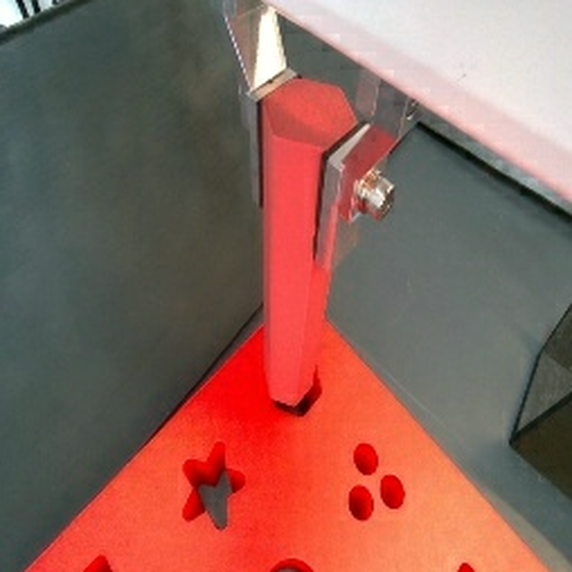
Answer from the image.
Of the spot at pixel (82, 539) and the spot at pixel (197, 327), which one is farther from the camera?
The spot at pixel (197, 327).

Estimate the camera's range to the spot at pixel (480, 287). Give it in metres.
Approx. 0.342 m.

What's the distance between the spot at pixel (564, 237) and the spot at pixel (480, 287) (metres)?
Approx. 0.119 m.

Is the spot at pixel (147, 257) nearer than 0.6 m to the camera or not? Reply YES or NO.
YES.

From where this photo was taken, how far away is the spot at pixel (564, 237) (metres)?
Approx. 0.377 m.

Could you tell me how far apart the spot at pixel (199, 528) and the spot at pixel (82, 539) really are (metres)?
Approx. 0.064 m.

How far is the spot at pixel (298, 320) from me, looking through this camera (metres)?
Approx. 0.182 m.

